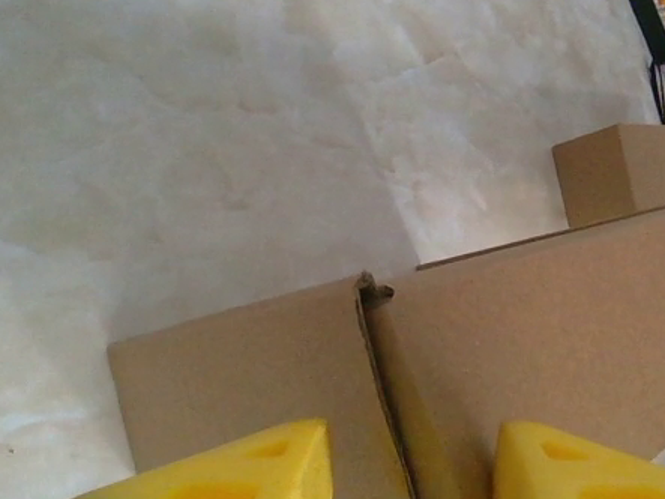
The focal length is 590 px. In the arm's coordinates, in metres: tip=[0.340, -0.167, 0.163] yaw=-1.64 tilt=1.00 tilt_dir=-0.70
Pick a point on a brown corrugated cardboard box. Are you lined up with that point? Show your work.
Brown corrugated cardboard box: pixel (207, 381)
Where the gripper would land, going straight down: (386, 448)
Offset right in the picture: about -0.001 m
Offset up in the picture: about 0.014 m
Picture right, in the arm's axes = (cos(yaw), sin(yaw)) = (cos(-1.64), sin(-1.64)) = (-0.069, -0.998)
Picture up, in the arm's axes = (-sin(yaw), cos(yaw)) = (0.998, -0.069)
Move = offset right * picture right + offset up * picture up = -0.001 * (-0.069, -0.998) + 0.014 * (0.998, -0.069) = (0.014, 0.000) m
New position = tip + move = (0.340, -0.167) + (0.014, 0.000) = (0.354, -0.167) m
Length of the move = sqrt(0.014^2 + 0.000^2) = 0.014 m
Lined up (within 0.02 m)? 0.014 < 0.02, so yes
